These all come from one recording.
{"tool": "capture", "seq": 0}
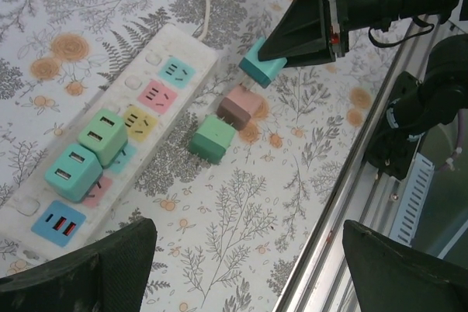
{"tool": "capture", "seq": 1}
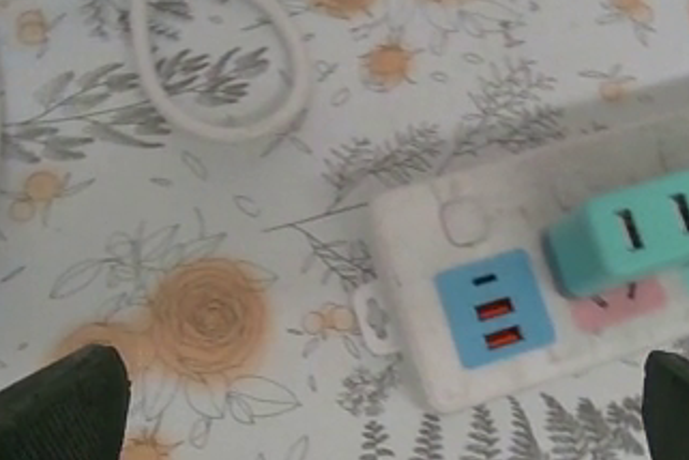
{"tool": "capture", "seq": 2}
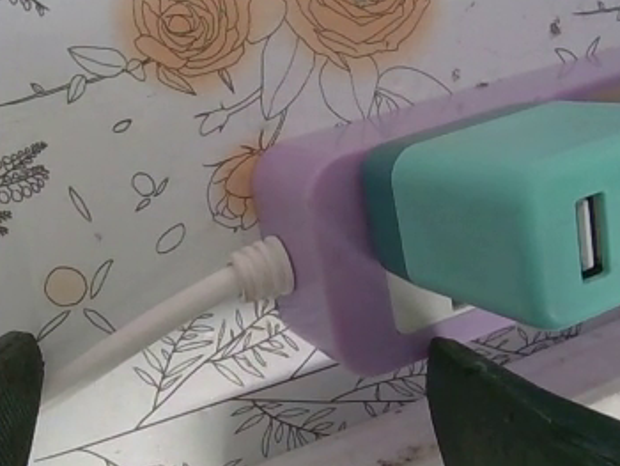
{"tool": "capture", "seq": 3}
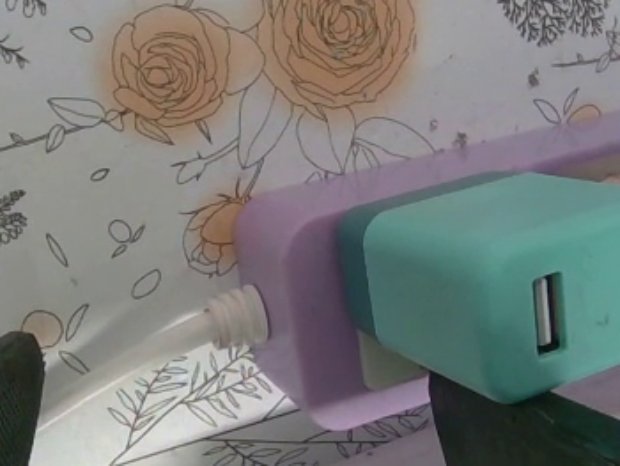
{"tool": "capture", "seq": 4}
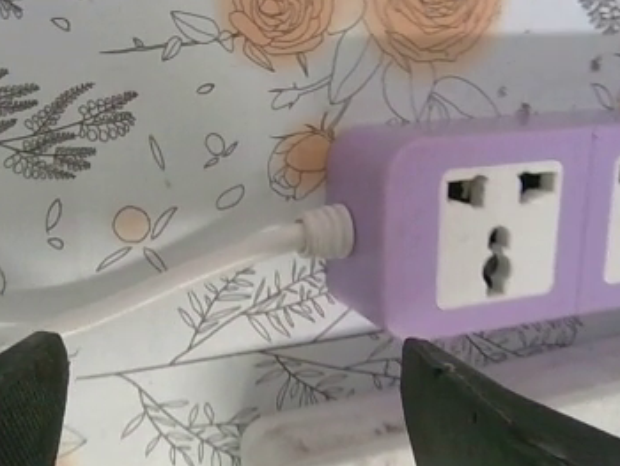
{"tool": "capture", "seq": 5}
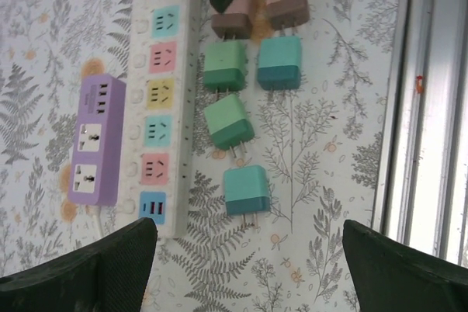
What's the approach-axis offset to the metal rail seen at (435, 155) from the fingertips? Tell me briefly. 4.6 in more.
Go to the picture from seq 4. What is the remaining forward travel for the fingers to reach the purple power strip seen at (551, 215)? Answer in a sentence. I'd say 1.4 in.
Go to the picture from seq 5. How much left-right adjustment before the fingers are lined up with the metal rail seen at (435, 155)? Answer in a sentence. My estimate is 6.6 in right.
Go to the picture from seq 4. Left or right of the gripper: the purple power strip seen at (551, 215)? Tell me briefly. Right, no doubt.
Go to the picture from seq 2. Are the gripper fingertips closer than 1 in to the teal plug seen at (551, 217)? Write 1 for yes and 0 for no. 0
